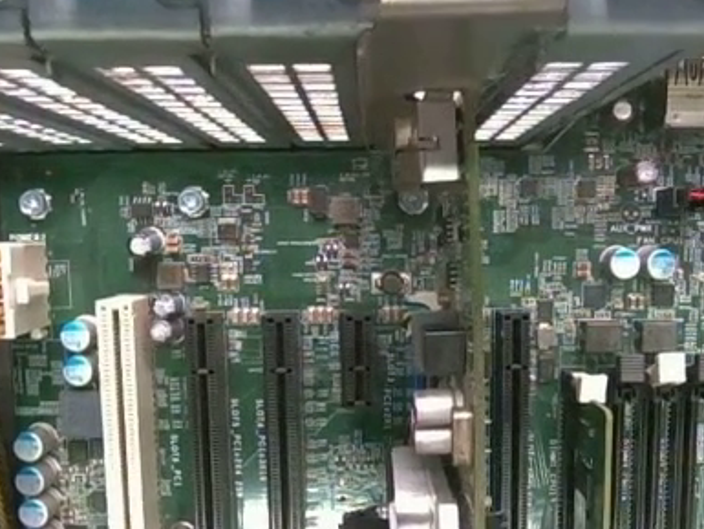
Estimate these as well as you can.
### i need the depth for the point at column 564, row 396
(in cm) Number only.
19.3

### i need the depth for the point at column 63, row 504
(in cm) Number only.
19.9

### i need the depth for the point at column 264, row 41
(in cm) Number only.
9.1

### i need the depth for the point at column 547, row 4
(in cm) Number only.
8.6

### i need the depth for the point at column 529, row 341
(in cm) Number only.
18.9

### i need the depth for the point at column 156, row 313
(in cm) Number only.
19.1

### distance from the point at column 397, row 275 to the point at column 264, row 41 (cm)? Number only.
11.0

